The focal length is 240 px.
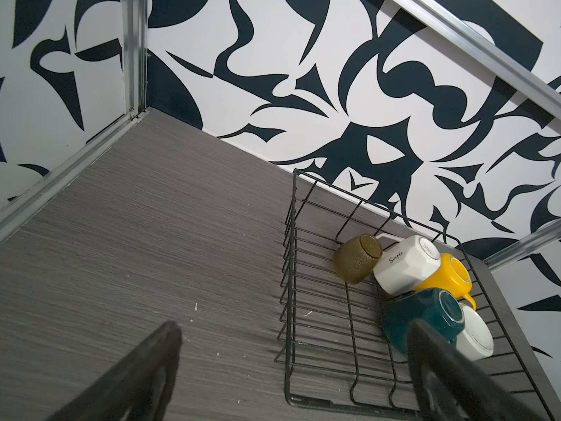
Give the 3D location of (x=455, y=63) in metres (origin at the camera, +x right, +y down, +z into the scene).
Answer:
(0.359, -0.282, 0.453)

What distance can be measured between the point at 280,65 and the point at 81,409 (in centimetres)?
55.5

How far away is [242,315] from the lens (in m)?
0.372

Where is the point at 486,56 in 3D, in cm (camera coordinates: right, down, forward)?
(38.5, -26.9, 41.0)

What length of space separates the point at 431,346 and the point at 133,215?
1.419ft

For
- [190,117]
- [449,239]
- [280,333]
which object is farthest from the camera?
[449,239]

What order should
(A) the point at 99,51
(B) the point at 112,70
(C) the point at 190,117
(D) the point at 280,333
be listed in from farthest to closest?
(C) the point at 190,117
(B) the point at 112,70
(A) the point at 99,51
(D) the point at 280,333

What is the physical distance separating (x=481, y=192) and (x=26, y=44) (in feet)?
3.218

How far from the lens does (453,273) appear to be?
1.463 ft

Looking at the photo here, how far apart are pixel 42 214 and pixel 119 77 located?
315 mm

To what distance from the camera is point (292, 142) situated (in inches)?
24.16

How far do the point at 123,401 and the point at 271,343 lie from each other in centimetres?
33.1

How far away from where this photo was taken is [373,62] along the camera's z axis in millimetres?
472

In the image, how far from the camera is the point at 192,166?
1.663 ft

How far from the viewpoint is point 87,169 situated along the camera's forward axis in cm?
40.9

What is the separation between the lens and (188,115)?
601mm

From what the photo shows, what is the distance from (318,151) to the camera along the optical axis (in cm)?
62.4

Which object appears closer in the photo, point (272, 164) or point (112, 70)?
point (112, 70)

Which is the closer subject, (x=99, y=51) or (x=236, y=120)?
(x=99, y=51)

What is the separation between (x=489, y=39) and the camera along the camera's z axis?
16.39 inches

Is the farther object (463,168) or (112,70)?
(463,168)

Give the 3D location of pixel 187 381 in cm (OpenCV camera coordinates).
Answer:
(-11.3, 19.6, 30.3)
